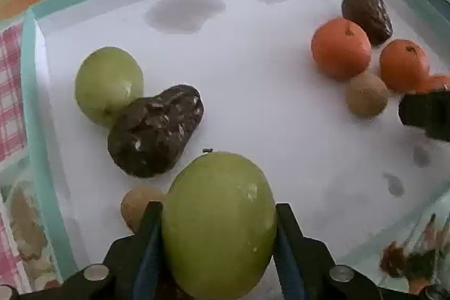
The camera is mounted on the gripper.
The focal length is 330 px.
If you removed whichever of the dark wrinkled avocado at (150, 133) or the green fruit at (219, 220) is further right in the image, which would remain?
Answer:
the dark wrinkled avocado
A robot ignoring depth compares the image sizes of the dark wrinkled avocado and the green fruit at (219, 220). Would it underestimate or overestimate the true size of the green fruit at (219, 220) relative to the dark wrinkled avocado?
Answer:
overestimate
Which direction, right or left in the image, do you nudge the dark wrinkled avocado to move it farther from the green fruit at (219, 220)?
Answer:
left
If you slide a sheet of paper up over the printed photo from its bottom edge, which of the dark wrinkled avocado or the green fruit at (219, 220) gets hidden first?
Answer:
the green fruit
